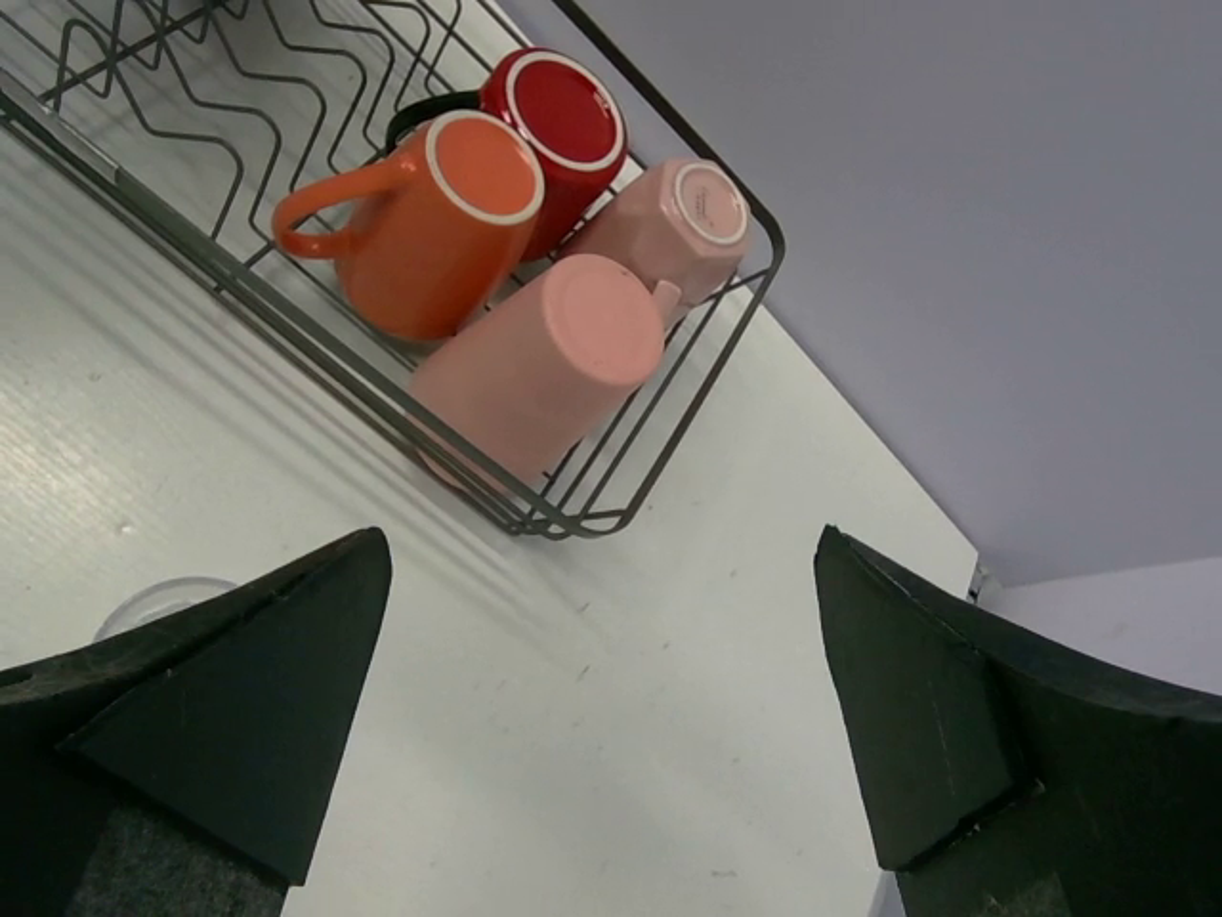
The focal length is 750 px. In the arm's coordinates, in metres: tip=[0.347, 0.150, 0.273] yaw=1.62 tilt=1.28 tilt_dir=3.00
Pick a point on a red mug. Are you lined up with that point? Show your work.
Red mug: at (537, 90)
Spot straight below the gripper: (333, 651)
Error right in the image ≈ 0.043 m
Error up in the image ≈ 0.274 m
Image right, in the arm's axes = (cos(yaw), sin(yaw)) = (cos(1.62), sin(1.62)) = (-0.049, 0.999)
Image up, in the arm's axes = (-sin(yaw), cos(yaw)) = (-0.999, -0.049)
Move = error right × image right + error up × image up = 0.043 × (-0.049, 0.999) + 0.274 × (-0.999, -0.049) = (-0.276, 0.030) m
Goal = tip + move = (0.347, 0.150) + (-0.276, 0.030) = (0.071, 0.180) m
Length of the move = √((-0.276)² + 0.030²) = 0.278 m
Lined up (within 0.02 m)? 0.278 ≥ 0.02, so no
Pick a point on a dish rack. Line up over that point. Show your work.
Dish rack: at (184, 113)
Spot straight below the gripper: (333, 651)
Error right in the image ≈ -0.114 m
Error up in the image ≈ 0.270 m
Image right, in the arm's axes = (cos(yaw), sin(yaw)) = (cos(1.62), sin(1.62)) = (-0.049, 0.999)
Image up, in the arm's axes = (-sin(yaw), cos(yaw)) = (-0.999, -0.049)
Move = error right × image right + error up × image up = -0.114 × (-0.049, 0.999) + 0.270 × (-0.999, -0.049) = (-0.264, -0.127) m
Goal = tip + move = (0.347, 0.150) + (-0.264, -0.127) = (0.083, 0.023) m
Length of the move = √((-0.264)² + (-0.127)²) = 0.293 m
Already lined up (within 0.02 m)? 0.293 ≥ 0.02, so no
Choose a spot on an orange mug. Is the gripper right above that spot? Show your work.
Orange mug: at (434, 237)
Spot straight below the gripper: (333, 651)
Error right in the image ≈ -0.001 m
Error up in the image ≈ 0.170 m
Image right, in the arm's axes = (cos(yaw), sin(yaw)) = (cos(1.62), sin(1.62)) = (-0.049, 0.999)
Image up, in the arm's axes = (-sin(yaw), cos(yaw)) = (-0.999, -0.049)
Move = error right × image right + error up × image up = -0.001 × (-0.049, 0.999) + 0.170 × (-0.999, -0.049) = (-0.170, -0.009) m
Goal = tip + move = (0.347, 0.150) + (-0.170, -0.009) = (0.177, 0.141) m
Length of the move = √((-0.170)² + (-0.009)²) = 0.170 m
Lined up (within 0.02 m)? 0.170 ≥ 0.02, so no
